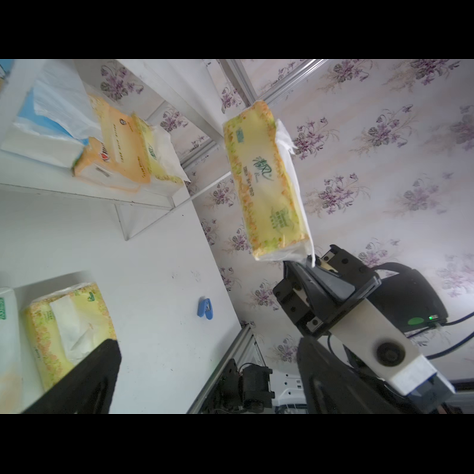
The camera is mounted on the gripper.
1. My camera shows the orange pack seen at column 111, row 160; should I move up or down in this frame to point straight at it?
Up
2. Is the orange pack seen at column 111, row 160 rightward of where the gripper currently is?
No
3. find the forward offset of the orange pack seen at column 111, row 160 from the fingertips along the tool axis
0.221 meters
